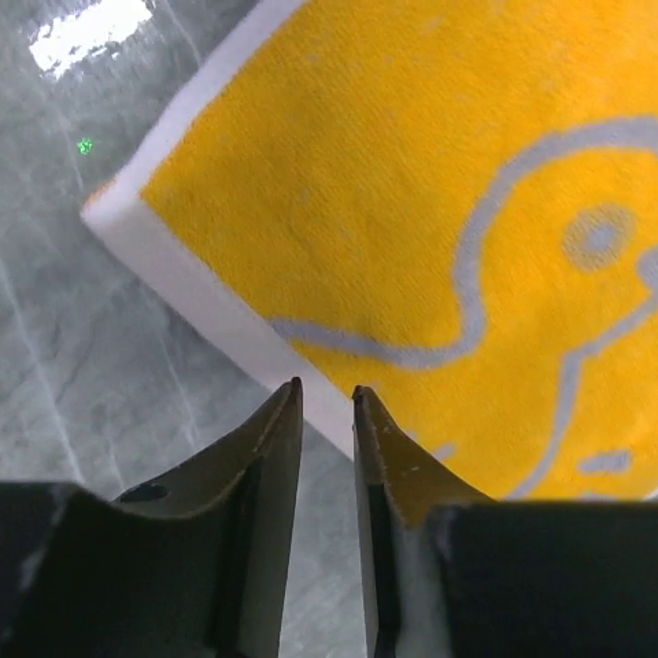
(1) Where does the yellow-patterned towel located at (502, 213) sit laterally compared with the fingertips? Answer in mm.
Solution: Right 50 mm.
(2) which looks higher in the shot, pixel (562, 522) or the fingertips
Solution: The fingertips.
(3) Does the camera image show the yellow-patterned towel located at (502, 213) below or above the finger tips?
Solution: Above.
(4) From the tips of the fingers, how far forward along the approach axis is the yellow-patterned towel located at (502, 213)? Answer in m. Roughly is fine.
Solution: 0.05 m.
